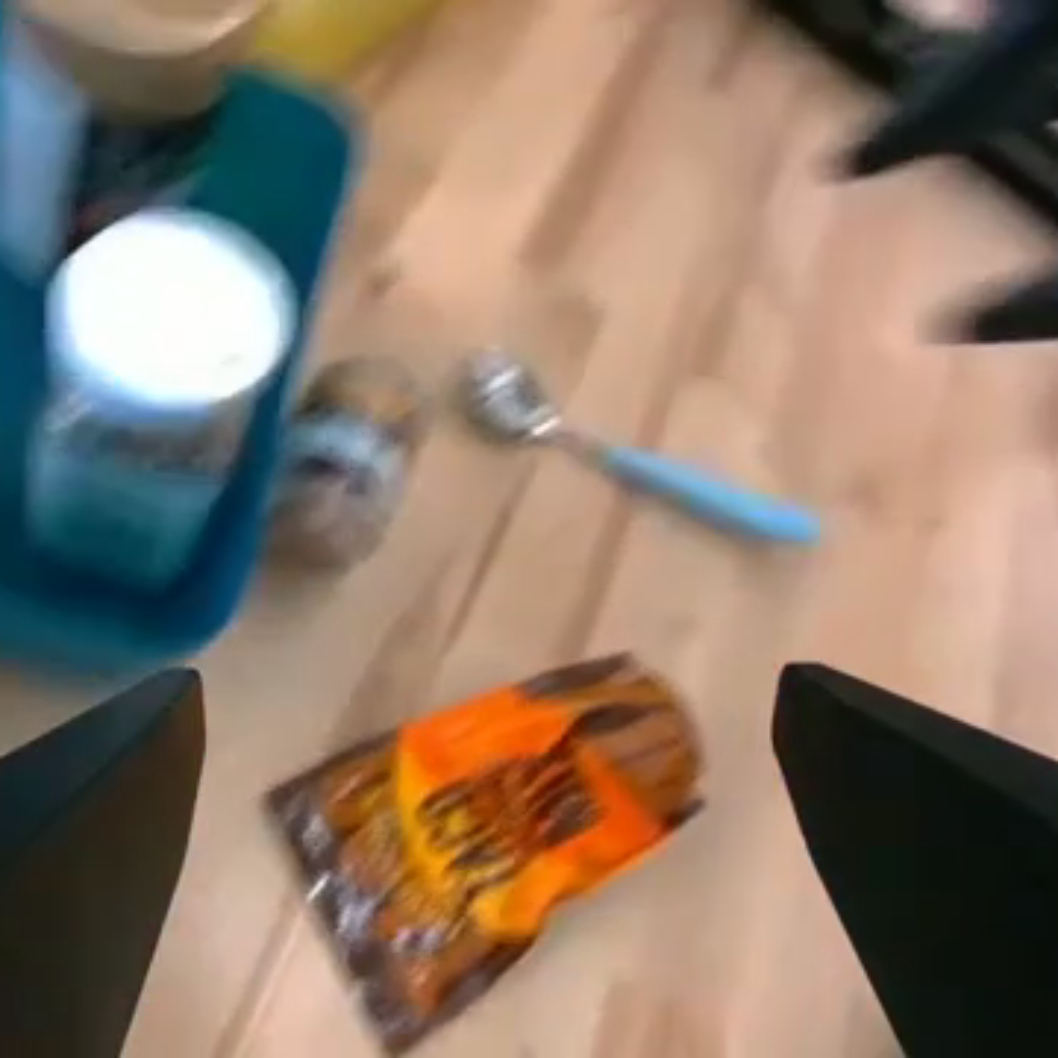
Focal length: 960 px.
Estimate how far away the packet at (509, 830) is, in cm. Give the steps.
Actual size ≈ 12.0 cm
Edge pixels: (324, 927), (695, 735)
Apparent size = √((695 - 324)² + (927 - 735)²) = 418 px
Depth = focal length × actual size / apparent size = 960 × 12.0 / 418 = 27.6 cm
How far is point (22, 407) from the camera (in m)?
0.286
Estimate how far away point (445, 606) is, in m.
0.314
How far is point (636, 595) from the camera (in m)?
0.346
